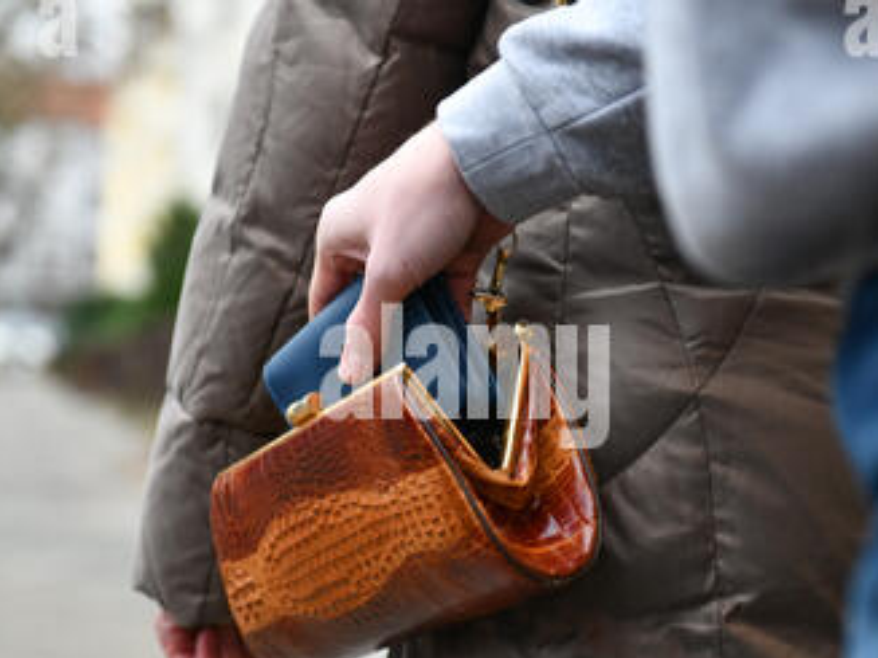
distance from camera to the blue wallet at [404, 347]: 1.16 metres
